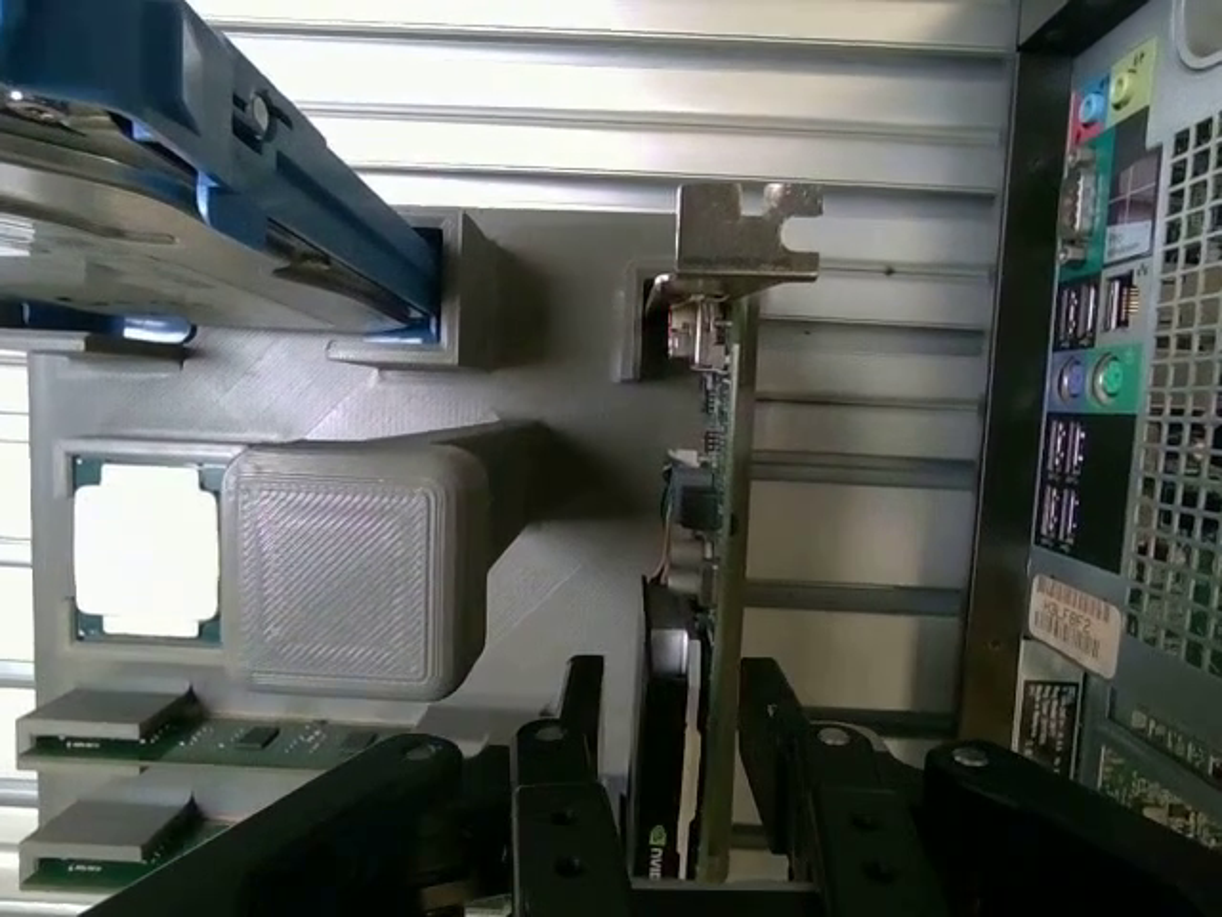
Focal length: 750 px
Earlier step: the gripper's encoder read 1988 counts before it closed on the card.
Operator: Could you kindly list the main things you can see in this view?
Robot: I can see a graphics card in a black gripper, a processor chip, a grey fixture with a raised square block, two green circuit boards with grey ends, a metal drive in a blue caddy, and part of a computer case with ports.
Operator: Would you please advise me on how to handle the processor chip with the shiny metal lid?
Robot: Please hold it gently by its edges and avoid touching the contacts on its underside.
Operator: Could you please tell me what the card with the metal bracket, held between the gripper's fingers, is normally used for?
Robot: It is a graphics card, which is normally used to process and output images to a computer display.
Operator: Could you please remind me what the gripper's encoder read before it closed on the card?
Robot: The gripper's encoder read 1988 counts before it closed on the card.
Operator: Any idea how wide the raised square block near (342, 566) is? Answer in a sentence.
Robot: Width-wise, the raised square block near (342, 566) comes in at 2.9 cm.
